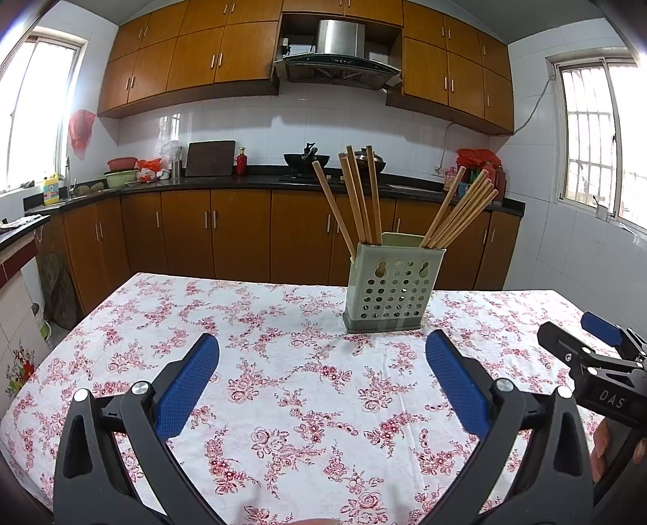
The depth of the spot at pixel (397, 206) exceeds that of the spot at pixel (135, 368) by 49.0 in.
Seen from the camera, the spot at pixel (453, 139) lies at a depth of 72.3 in.
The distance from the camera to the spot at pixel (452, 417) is 8.5 in.
